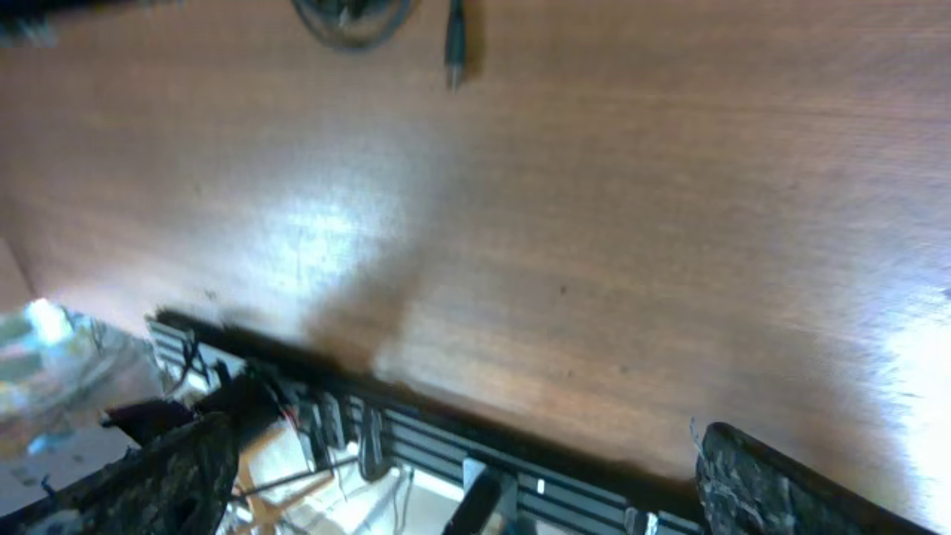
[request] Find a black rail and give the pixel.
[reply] column 445, row 431
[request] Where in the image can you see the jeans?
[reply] I can't find the jeans in this picture.
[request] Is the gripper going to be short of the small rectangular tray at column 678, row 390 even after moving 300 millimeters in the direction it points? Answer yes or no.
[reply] I'd need a view that shows the small rectangular tray, and this one doesn't.
